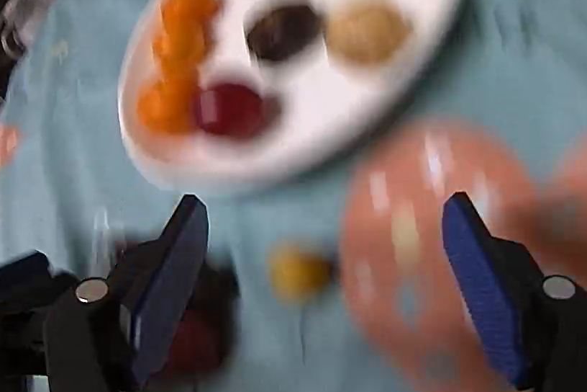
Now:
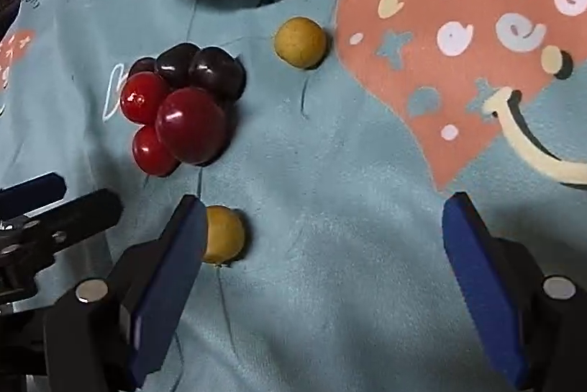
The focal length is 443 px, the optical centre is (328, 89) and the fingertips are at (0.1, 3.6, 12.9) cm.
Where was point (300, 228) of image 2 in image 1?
out of view
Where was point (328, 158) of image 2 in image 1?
out of view
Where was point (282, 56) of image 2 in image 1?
[277, 285]
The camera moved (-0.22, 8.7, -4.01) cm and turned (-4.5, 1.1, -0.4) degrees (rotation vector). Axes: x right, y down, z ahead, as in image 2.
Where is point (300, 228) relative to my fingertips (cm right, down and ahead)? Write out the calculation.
Same point in image 1: out of view, so can't triangulate
Estimated depth ≈ 18.2 cm
Right of the camera ≈ -1.2 cm
Down from the camera ≈ 5.9 cm
Offset = (right, down, depth) - fingertips = (-1.2, 5.9, 18.2) - (0.1, 3.6, 12.9) = (-1.3, 2.3, 5.3) cm
Is that point where the fingertips would close? no
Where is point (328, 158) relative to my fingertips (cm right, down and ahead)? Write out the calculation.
Same point in image 1: out of view, so can't triangulate
Estimated depth ≈ 19.4 cm
Right of the camera = (x - centre x) × depth / focal length = (328 - 328) × 19.4 / 443 = 0.0 cm
Down from the camera = (y - centre y) × depth / focal length = (158 - 89) × 19.4 / 443 = 3.0 cm
Offset = (right, down, depth) - fingertips = (0.0, 3.0, 19.4) - (0.1, 3.6, 12.9) = (-0.1, -0.6, 6.5) cm
Is that point where the fingertips would close? no
